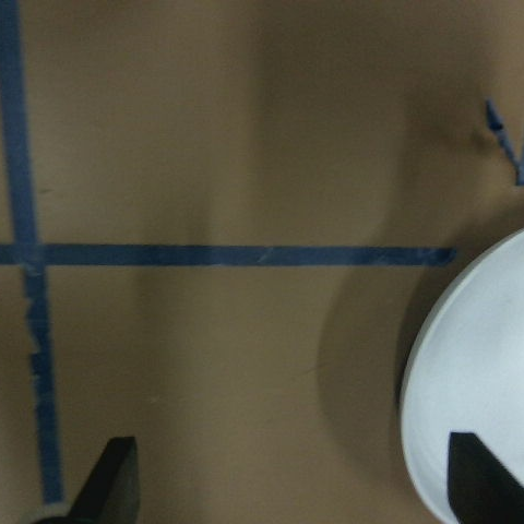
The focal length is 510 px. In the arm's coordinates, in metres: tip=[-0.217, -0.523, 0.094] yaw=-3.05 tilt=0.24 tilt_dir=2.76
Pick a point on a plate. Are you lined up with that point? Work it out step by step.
Plate: pixel (502, 362)
Spot straight below the gripper: (236, 341)
Gap right in the image ≈ 0.153 m
Gap up in the image ≈ -0.030 m
Image right, in the arm's axes = (cos(yaw), sin(yaw)) = (cos(-3.05), sin(-3.05)) = (-0.996, -0.091)
Image up, in the arm's axes = (-sin(yaw), cos(yaw)) = (0.091, -0.996)
Move = gap right × image right + gap up × image up = 0.153 × (-0.996, -0.091) + (-0.030) × (0.091, -0.996) = (-0.155, 0.016) m
Target = tip + move = (-0.217, -0.523) + (-0.155, 0.016) = (-0.372, -0.507) m
Length of the move = √((-0.155)² + 0.016²) = 0.156 m
Lined up (within 0.02 m)? 0.156 ≥ 0.02, so no
